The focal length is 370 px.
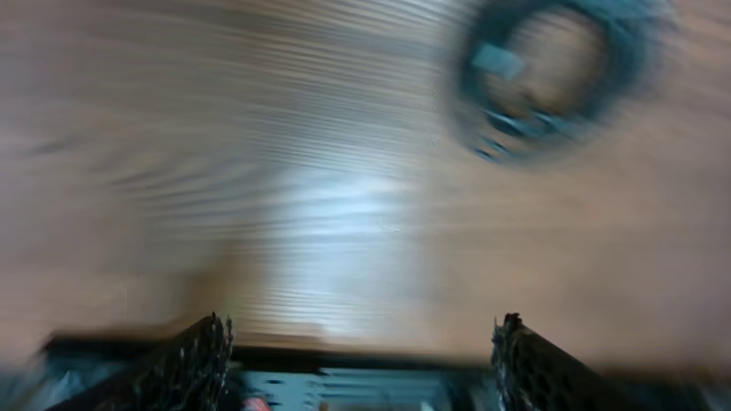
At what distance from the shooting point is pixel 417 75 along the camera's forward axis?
8.61 inches

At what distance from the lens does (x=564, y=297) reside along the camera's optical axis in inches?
13.43

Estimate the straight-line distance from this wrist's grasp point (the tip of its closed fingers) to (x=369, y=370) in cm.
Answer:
29.7

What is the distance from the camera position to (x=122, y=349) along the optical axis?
326mm

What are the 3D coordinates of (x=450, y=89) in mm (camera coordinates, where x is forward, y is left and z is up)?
(224, -51, 70)

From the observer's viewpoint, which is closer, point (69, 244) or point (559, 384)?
point (559, 384)

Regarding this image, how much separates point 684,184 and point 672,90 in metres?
0.083

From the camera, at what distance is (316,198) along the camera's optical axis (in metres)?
0.265

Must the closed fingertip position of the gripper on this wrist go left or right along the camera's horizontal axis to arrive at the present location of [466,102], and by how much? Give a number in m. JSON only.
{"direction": "right", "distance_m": 0.063}

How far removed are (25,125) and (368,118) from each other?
21.0 cm

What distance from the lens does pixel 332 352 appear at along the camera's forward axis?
1.225 ft

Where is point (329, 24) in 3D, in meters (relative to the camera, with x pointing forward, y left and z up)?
(0.201, 0.020, 0.099)

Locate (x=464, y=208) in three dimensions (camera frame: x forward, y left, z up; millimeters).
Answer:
(276, -73, -2)

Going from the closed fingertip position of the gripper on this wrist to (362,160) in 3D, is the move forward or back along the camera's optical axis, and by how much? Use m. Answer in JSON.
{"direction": "forward", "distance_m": 0.154}

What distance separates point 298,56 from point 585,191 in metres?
0.222

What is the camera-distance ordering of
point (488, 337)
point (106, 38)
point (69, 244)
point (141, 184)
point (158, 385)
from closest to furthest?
point (158, 385), point (106, 38), point (141, 184), point (69, 244), point (488, 337)

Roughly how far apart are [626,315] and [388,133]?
1.022 feet

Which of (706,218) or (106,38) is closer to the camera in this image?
(106,38)

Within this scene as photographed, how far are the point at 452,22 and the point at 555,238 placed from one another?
0.190 m

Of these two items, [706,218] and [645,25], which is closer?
[645,25]

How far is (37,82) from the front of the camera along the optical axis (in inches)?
8.28

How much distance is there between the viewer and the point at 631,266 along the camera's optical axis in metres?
0.322

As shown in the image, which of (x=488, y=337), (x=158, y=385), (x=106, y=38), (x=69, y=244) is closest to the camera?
(x=158, y=385)

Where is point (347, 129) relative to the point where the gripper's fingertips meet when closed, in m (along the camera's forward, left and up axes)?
(0.141, 0.011, 0.082)

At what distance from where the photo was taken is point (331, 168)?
25.2 cm

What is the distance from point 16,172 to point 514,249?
0.362 m

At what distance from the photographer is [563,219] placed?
28.7 centimetres
